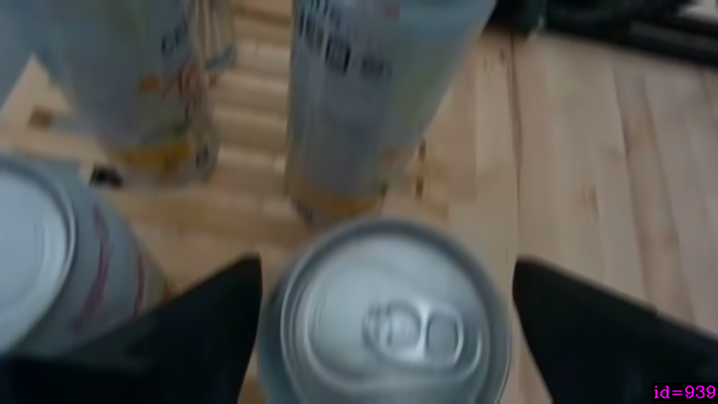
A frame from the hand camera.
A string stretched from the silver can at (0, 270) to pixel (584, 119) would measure 57.3 centimeters.
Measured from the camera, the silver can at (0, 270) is 9.5 centimeters away.
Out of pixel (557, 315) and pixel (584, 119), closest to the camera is pixel (557, 315).
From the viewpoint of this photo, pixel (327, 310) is 10.1 centimeters away.
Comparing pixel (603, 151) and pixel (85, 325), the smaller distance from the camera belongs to pixel (85, 325).
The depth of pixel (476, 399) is 9.9 centimeters.
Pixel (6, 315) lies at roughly 9.1 centimeters from the camera.
